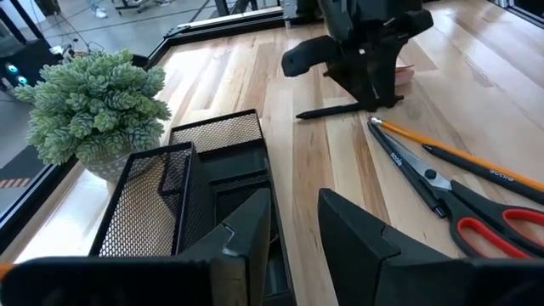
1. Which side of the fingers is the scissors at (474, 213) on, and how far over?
Right: 15.6 centimeters.
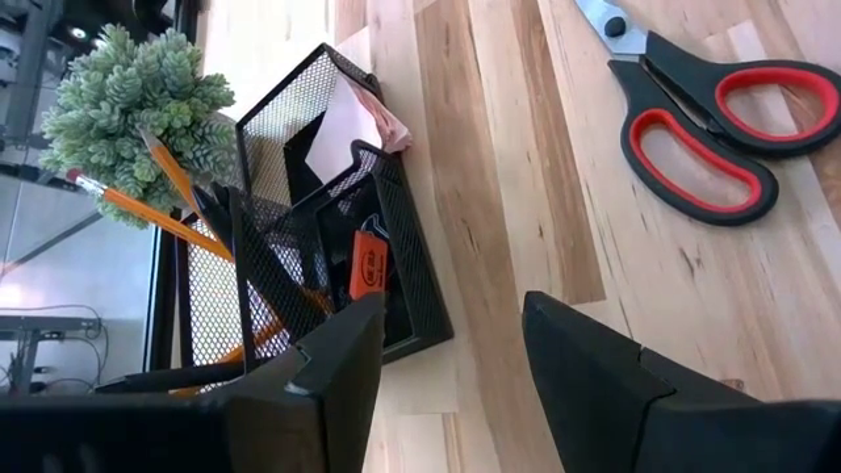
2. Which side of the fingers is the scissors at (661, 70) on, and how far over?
Right: 10.5 centimeters.
